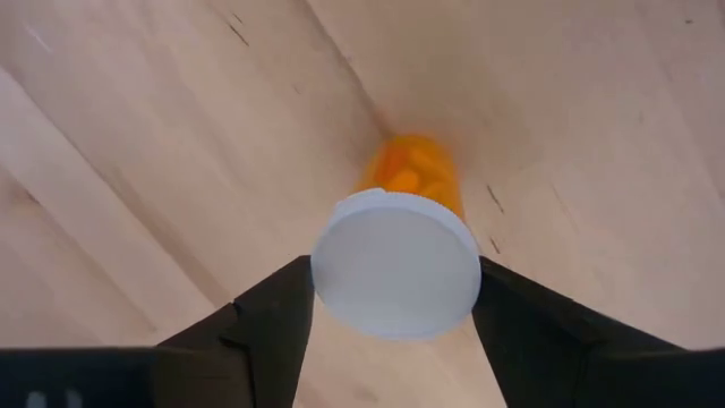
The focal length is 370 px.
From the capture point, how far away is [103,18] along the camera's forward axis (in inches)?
6.38

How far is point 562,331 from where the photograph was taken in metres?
0.064

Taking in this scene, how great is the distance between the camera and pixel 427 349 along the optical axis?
19.7cm

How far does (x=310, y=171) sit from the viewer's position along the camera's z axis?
0.562 feet

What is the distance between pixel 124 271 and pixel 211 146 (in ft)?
0.340

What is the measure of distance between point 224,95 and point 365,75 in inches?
2.53

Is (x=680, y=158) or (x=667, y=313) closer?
(x=680, y=158)

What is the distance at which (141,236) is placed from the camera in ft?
0.668

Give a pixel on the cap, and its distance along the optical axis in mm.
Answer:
(397, 263), 92 mm

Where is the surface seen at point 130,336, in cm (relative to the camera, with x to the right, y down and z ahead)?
(-14.7, 8.4, 23.6)

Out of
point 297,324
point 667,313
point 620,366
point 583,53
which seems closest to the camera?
point 620,366

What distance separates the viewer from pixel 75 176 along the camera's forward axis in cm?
19.7

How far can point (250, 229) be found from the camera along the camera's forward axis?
189mm

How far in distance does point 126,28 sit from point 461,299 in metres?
0.178

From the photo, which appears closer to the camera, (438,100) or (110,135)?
(438,100)

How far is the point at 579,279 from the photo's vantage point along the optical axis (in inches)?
6.59

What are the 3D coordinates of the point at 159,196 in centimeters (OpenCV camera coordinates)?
(-10.4, -0.5, 19.1)

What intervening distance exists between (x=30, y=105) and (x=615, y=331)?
0.834 ft
